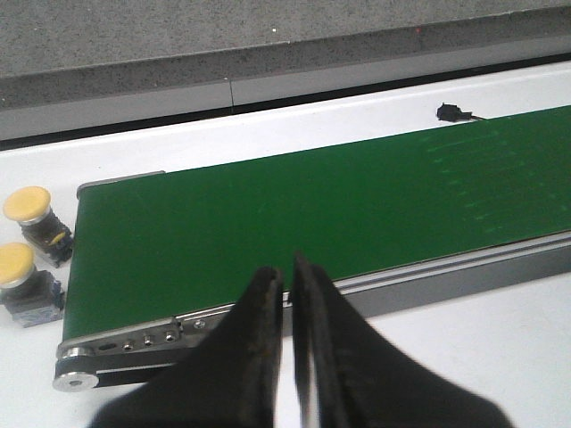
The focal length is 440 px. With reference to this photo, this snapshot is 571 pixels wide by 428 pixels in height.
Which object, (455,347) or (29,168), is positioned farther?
(29,168)

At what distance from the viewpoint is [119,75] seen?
1.673ft

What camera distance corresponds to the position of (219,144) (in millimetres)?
547

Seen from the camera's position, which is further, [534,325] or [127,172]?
[127,172]

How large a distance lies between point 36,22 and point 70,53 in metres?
0.106

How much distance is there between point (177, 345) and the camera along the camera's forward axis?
0.320m

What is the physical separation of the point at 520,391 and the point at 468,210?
0.144 metres

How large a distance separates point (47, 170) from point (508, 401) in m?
0.518

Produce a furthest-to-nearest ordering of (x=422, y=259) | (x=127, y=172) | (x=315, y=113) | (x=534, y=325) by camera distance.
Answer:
(x=315, y=113) → (x=127, y=172) → (x=534, y=325) → (x=422, y=259)

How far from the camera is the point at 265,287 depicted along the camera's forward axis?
0.102 meters

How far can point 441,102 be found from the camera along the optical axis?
0.598 m

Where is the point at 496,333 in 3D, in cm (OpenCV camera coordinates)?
(17.7, 11.8, 37.1)

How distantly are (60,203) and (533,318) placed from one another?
480 millimetres

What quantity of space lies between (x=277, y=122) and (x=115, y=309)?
0.333 m

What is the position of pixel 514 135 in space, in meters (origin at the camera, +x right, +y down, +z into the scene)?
(0.227, -0.058, 0.439)

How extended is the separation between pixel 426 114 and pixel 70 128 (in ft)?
1.500

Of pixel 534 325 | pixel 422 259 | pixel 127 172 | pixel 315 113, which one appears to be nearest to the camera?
pixel 422 259

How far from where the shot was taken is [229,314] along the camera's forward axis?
0.090m

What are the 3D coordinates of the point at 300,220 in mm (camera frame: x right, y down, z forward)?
(12, 23, 372)

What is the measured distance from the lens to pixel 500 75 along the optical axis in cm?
64.2

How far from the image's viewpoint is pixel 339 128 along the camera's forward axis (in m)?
0.565

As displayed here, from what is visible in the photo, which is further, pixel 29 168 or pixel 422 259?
pixel 29 168

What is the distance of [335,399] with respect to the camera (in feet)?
0.215
